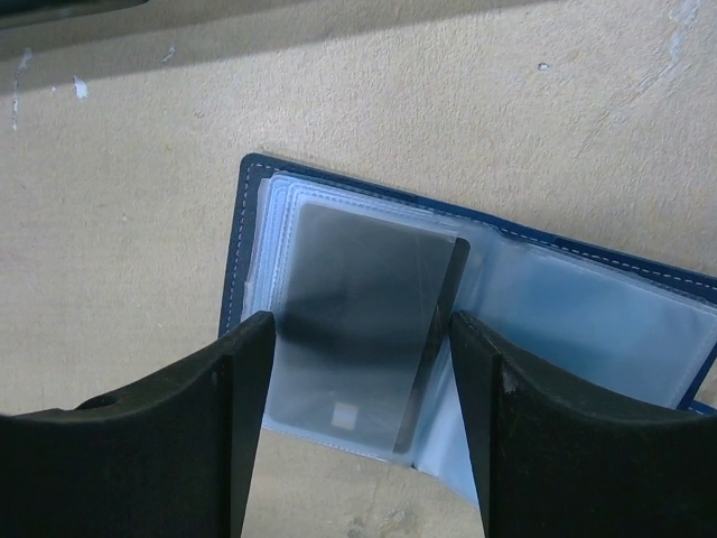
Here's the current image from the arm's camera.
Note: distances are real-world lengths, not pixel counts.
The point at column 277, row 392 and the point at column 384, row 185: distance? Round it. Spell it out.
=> eight centimetres
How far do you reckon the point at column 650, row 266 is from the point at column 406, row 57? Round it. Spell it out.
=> ten centimetres
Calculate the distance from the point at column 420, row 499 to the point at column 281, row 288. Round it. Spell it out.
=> eleven centimetres
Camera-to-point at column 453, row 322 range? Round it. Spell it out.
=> fourteen centimetres
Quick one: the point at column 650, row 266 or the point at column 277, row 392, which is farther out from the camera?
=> the point at column 277, row 392
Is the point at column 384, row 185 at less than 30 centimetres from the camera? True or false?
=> true
